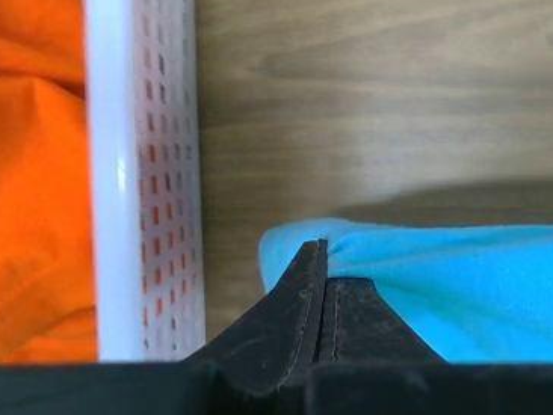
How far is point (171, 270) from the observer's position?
0.203 metres

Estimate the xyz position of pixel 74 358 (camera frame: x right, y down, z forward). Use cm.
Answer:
(-7.4, 5.6, 23.3)

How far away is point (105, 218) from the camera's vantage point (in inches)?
6.32

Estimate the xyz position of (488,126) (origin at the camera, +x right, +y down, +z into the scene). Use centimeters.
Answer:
(8.1, -3.1, 21.7)

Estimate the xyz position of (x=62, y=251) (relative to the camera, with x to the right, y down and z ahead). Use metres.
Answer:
(-0.071, 0.015, 0.209)

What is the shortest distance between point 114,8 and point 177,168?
0.073 m

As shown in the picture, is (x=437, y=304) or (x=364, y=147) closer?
(x=437, y=304)

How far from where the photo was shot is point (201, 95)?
0.867ft

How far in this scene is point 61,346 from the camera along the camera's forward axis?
0.232 meters

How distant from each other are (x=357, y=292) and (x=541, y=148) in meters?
0.140

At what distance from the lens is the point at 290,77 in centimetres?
24.7

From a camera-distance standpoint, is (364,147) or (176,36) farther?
(364,147)

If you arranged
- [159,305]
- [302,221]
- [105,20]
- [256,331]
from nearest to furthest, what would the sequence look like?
1. [256,331]
2. [105,20]
3. [159,305]
4. [302,221]

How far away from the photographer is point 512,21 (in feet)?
0.688

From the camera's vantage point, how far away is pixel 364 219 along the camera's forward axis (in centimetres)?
24.1

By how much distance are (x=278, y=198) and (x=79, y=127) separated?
87 millimetres

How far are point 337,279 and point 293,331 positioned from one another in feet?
0.084

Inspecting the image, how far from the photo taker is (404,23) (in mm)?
226

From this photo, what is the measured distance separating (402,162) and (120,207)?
0.385 feet

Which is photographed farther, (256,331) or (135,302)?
(135,302)

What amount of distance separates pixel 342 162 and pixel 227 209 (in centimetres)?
5.7

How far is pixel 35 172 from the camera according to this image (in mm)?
203

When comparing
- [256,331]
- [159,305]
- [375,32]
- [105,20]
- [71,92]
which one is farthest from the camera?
[375,32]
